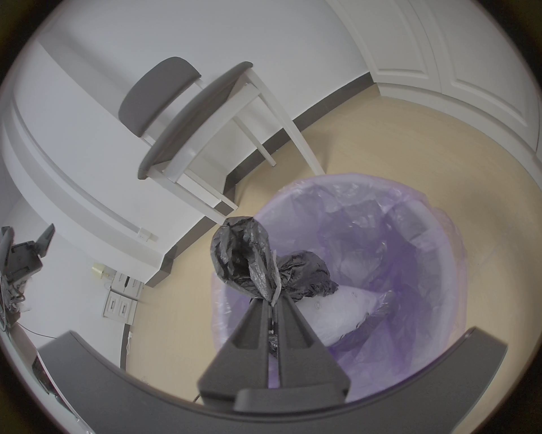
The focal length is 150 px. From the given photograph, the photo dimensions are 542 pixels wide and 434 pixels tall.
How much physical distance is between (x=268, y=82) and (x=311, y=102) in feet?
0.92

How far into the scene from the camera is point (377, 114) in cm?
49.0

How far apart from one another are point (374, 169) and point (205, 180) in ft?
2.50

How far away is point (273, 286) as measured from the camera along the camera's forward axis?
0.08 m

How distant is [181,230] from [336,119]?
3.787ft

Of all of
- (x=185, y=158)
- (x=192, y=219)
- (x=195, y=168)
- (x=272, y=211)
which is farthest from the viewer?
(x=192, y=219)

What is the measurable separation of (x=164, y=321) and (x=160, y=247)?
54.5 centimetres

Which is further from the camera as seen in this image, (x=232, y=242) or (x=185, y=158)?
(x=185, y=158)

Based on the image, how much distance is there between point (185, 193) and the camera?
324mm

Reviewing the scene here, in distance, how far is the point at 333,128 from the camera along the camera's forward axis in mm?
643

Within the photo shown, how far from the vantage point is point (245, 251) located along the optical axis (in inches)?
3.39

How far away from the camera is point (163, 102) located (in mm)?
425

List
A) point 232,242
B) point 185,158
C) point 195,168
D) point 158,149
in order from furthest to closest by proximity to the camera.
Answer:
1. point 195,168
2. point 185,158
3. point 158,149
4. point 232,242

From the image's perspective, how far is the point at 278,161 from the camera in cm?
80.4

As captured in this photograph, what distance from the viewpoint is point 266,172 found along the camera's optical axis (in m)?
0.81

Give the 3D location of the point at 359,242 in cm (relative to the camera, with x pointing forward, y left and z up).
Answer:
(16.0, -10.8, -3.0)

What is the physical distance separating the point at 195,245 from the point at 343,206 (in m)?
0.99

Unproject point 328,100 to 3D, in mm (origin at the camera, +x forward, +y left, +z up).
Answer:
(716, -354, 716)

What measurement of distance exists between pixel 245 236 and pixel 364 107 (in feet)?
2.98

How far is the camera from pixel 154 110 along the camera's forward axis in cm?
42.2

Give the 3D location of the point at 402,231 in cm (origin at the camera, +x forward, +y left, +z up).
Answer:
(10.3, -11.8, -1.3)

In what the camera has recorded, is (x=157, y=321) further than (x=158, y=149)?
Yes

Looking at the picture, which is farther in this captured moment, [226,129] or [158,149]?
[226,129]
